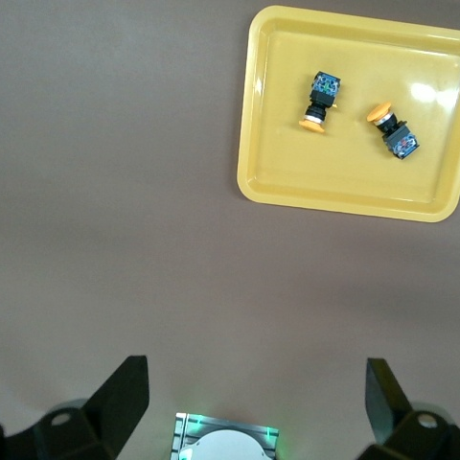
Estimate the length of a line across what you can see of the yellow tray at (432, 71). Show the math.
Actual size ≈ 26.5 cm
Opposite edges: (349, 212), (374, 19)
Size in pixels = √((374 - 349)² + (212 - 19)²) = 195 px
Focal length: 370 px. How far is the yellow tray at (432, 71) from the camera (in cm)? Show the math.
Depth = focal length × actual size / size in pixels = 370 × 26.5 / 195 = 50.3 cm
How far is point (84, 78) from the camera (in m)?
0.53
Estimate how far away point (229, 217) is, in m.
0.59
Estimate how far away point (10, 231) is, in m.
0.59
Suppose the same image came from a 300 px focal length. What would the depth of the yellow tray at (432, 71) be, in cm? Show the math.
Depth = focal length × actual size / size in pixels = 300 × 26.5 / 195 = 40.8 cm
